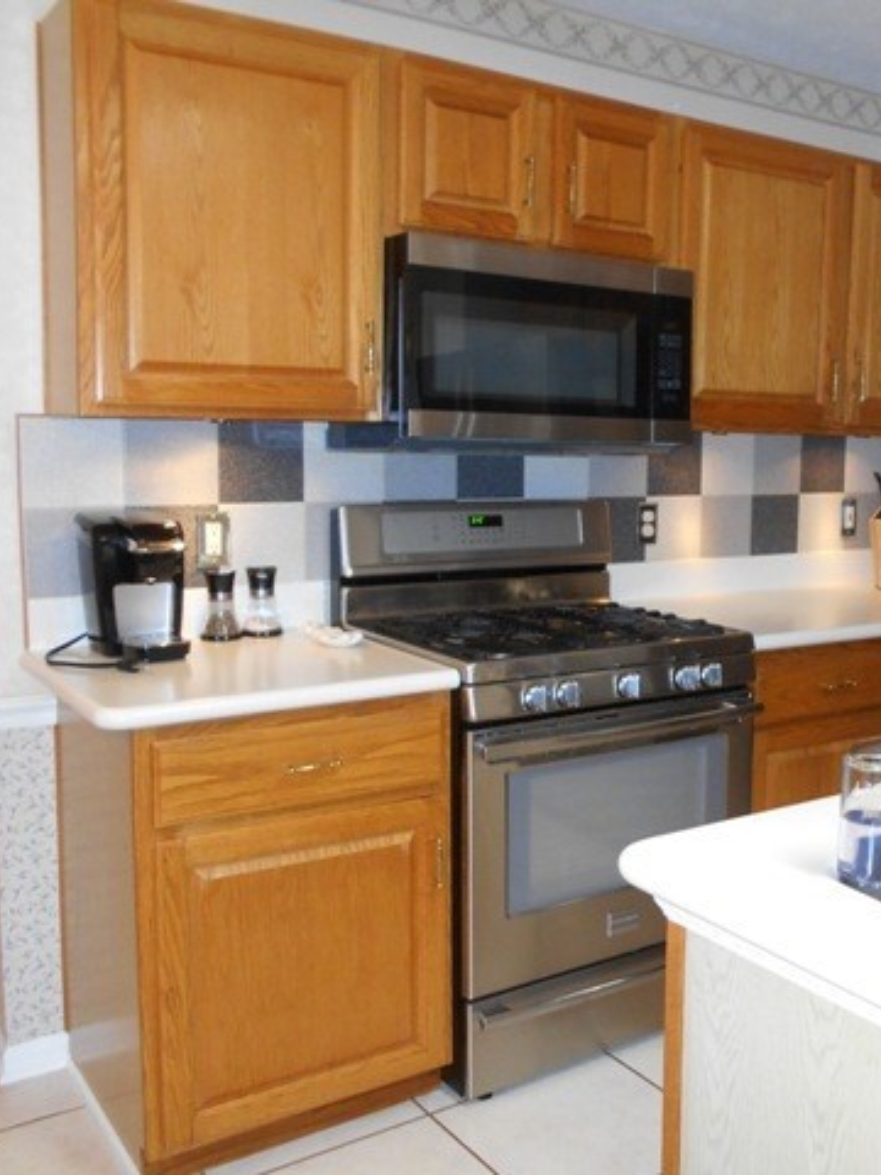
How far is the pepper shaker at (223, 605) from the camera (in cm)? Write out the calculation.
Edges: (217, 568), (220, 642)
Actual size ≈ 16.1 cm
Size in pixels = √((220 − 217)² + (642 − 568)²) = 74 px
Focal length ≈ 1180 px
Distance = focal length × actual size ÷ size in pixels = 1180 × 16.1 ÷ 74 = 256.7 cm
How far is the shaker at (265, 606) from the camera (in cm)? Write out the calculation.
Edges: (258, 566), (263, 637)
Actual size ≈ 16.1 cm
Size in pixels = √((263 − 258)² + (637 − 566)²) = 71 px
Distance = focal length × actual size ÷ size in pixels = 1180 × 16.1 ÷ 71 = 267.6 cm
